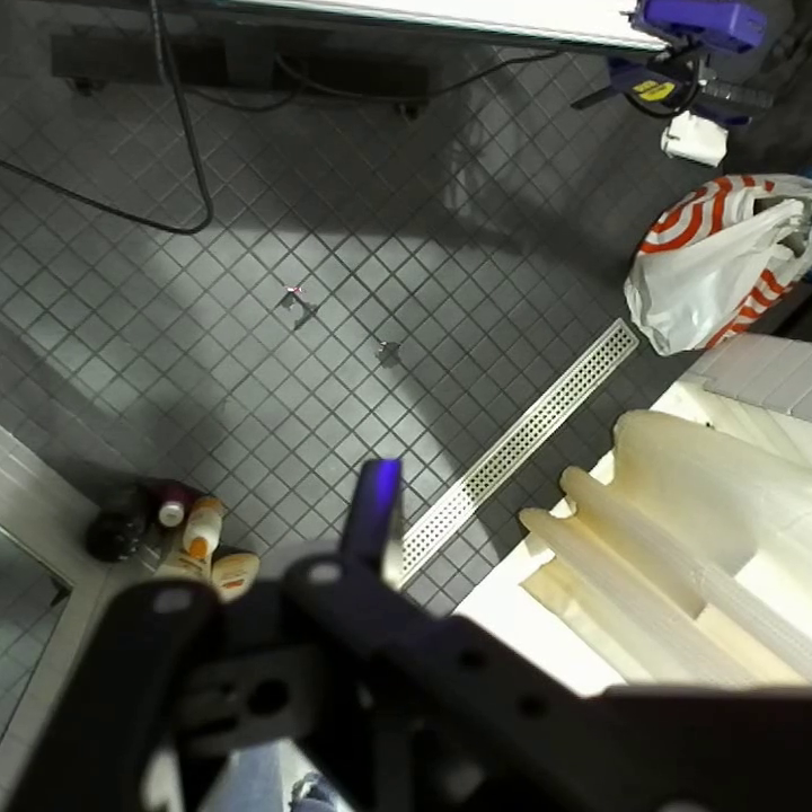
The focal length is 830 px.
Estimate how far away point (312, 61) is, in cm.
132.7
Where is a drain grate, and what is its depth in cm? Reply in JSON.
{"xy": [435, 528], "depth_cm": 157.3}
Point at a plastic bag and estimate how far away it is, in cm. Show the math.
Position in the image: (731, 246)
Endpoints: (641, 332), (802, 178)
Apparent size = sqrt((802 - 641)^2 + (332 - 178)^2) = 223 px
Real size: about 37.5 cm
Depth = focal length * real size / apparent size = 830 * 37.5 / 223 = 139.6 cm
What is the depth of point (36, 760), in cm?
8.1
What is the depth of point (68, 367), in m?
1.391
